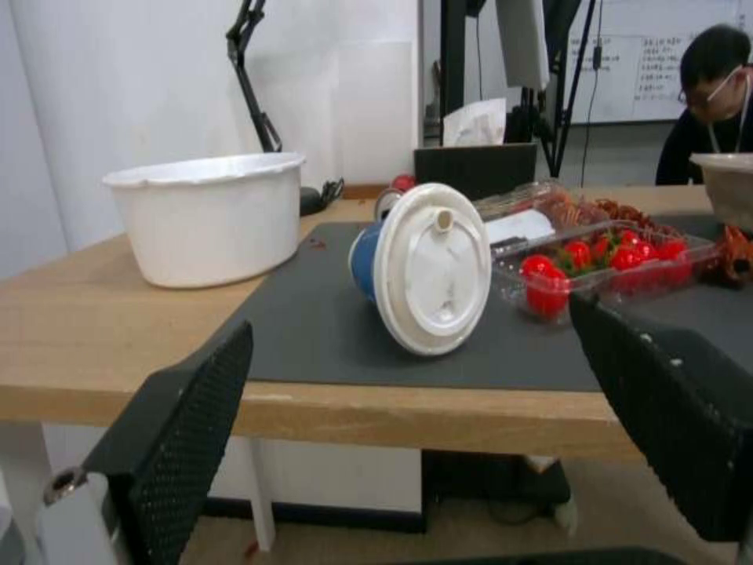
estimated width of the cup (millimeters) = 87
